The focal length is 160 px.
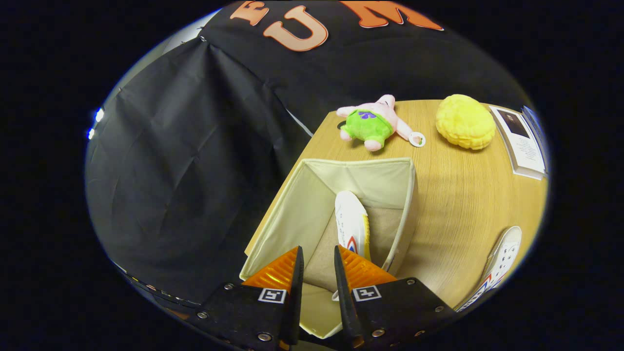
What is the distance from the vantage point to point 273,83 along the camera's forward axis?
845mm

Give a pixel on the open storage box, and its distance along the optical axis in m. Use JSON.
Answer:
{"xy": [370, 185], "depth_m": 0.253}

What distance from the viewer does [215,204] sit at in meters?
0.758

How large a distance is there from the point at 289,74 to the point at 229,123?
49.7cm

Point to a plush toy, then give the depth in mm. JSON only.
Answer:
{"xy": [373, 122], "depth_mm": 371}

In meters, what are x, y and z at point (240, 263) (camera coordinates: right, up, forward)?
(-0.483, -0.600, 0.813)

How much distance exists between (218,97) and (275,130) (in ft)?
1.561

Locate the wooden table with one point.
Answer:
(453, 214)

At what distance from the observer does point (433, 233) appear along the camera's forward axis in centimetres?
23.1

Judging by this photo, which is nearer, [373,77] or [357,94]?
[373,77]

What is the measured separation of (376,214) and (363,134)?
23.8cm

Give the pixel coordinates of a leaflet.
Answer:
[524,142]

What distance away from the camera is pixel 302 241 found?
0.318 metres

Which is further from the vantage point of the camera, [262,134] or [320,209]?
[262,134]

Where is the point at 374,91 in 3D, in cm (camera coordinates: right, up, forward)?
(28.9, 51.5, 63.4)

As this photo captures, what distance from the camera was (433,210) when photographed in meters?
0.256

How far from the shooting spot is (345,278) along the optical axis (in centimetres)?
8.3

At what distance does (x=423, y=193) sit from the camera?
291 mm

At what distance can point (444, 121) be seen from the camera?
0.835ft

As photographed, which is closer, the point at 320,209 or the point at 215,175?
the point at 320,209

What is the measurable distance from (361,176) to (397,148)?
0.802 feet
